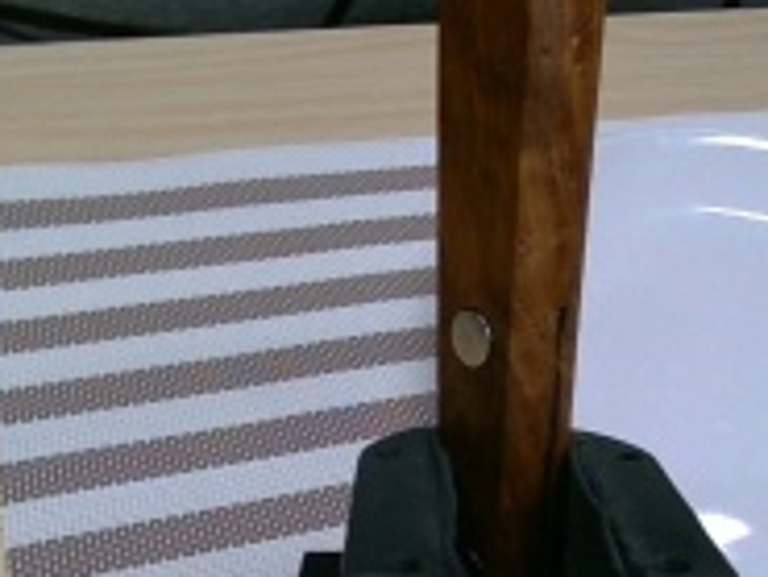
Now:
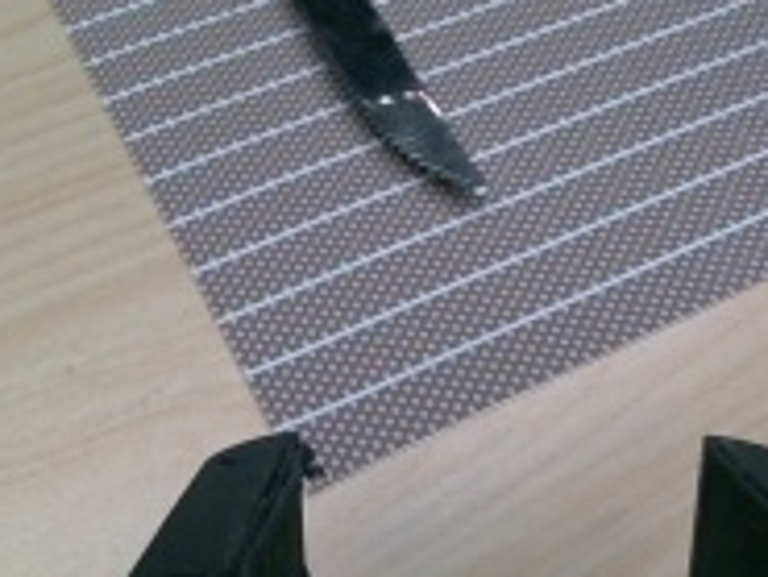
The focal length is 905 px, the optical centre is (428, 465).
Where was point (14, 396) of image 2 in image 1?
out of view
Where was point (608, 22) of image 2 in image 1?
out of view
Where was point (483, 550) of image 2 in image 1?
out of view
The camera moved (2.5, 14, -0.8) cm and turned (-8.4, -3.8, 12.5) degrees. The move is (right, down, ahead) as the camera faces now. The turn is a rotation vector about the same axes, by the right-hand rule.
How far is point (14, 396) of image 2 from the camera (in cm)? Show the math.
In image 1: out of view, so can't triangulate
Depth ≈ 15.6 cm
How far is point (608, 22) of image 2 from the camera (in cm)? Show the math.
In image 1: out of view, so can't triangulate
Depth ≈ 19.3 cm
